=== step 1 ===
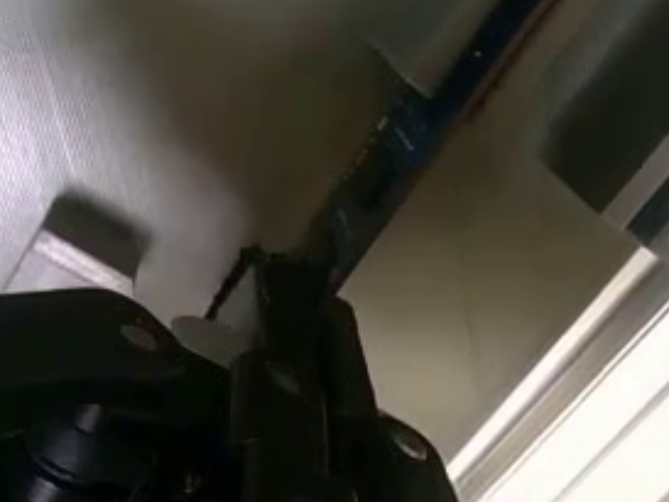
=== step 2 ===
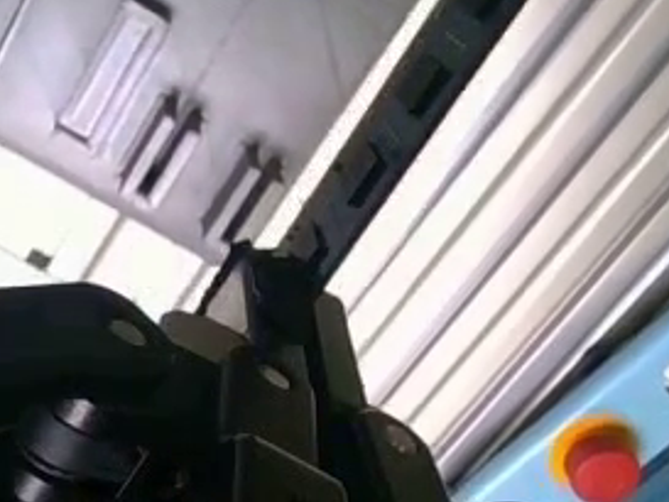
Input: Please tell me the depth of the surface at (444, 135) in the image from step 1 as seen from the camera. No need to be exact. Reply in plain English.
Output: The camera sees the surface at (444, 135) in the image from step 1 at a depth of 0.15 m.
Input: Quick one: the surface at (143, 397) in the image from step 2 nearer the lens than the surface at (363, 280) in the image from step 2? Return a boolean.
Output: true
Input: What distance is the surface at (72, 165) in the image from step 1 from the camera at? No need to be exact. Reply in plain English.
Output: Looking through the camera, the surface at (72, 165) in the image from step 1 is about 0.16 m away.
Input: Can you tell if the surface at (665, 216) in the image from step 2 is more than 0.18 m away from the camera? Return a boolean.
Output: true
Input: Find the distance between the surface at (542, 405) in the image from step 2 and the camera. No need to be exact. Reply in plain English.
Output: From where the picture was taken, the surface at (542, 405) in the image from step 2 is about 0.44 m away.
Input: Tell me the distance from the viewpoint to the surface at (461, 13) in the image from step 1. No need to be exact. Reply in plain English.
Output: Judging by eye, the surface at (461, 13) in the image from step 1 is 0.14 m from the camera.
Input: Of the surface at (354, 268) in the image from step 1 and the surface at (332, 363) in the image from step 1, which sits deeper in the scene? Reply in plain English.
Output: Given the surface at (354, 268) in the image from step 1 and the surface at (332, 363) in the image from step 1, the farther one from the lens is the surface at (354, 268) in the image from step 1.
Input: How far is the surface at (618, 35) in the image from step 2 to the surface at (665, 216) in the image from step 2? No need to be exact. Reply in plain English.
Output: The distance of the surface at (618, 35) in the image from step 2 from the surface at (665, 216) in the image from step 2 is about 0.08 m.
